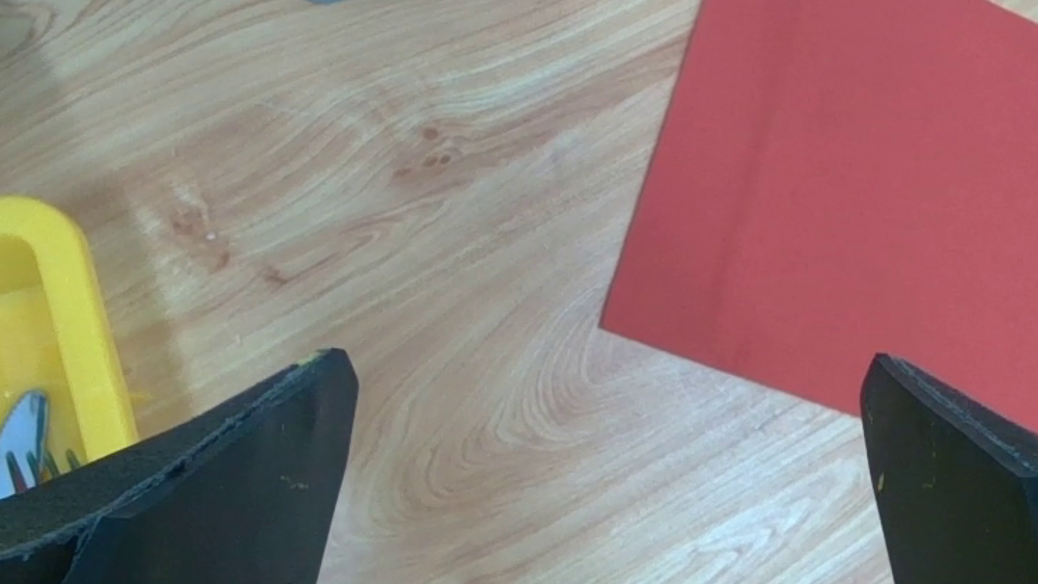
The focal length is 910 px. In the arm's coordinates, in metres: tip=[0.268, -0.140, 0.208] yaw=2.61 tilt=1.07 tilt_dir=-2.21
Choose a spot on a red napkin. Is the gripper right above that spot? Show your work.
Red napkin: at (870, 201)
Where the gripper would land: (500, 411)
Error right in the image ≈ 0.153 m
Error up in the image ≈ 0.090 m
Image right, in the arm's axes = (cos(yaw), sin(yaw)) = (cos(2.61), sin(2.61)) = (-0.862, 0.507)
Image up, in the arm's axes = (-sin(yaw), cos(yaw)) = (-0.507, -0.862)
Move = error right × image right + error up × image up = 0.153 × (-0.862, 0.507) + 0.090 × (-0.507, -0.862) = (-0.178, 0.000) m
Goal = tip + move = (0.268, -0.140) + (-0.178, 0.000) = (0.090, -0.140) m
Length of the move = √((-0.178)² + 0.000²) = 0.178 m
Lined up (within 0.02 m)? 0.178 ≥ 0.02, so no
